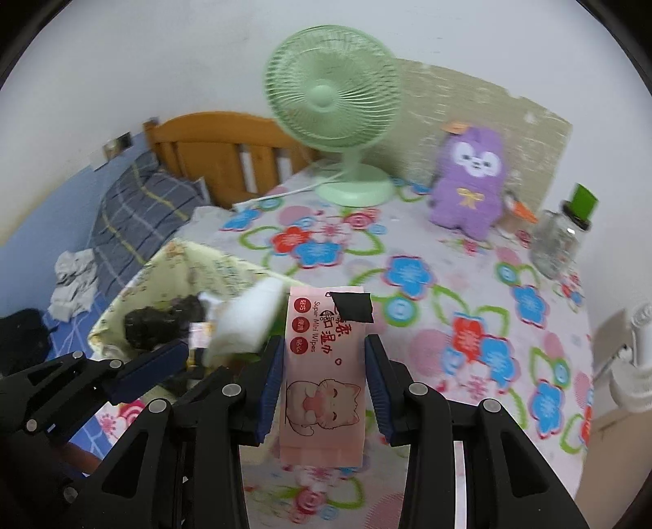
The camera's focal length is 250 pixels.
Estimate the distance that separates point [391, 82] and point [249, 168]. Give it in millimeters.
637
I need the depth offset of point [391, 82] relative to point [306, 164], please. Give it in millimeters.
-359
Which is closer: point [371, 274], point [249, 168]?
point [371, 274]
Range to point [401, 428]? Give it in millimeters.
65
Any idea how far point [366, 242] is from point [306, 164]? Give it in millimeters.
348
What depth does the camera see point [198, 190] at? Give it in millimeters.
867
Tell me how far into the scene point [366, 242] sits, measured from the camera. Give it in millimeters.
399
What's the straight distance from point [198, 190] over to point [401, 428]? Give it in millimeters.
1037
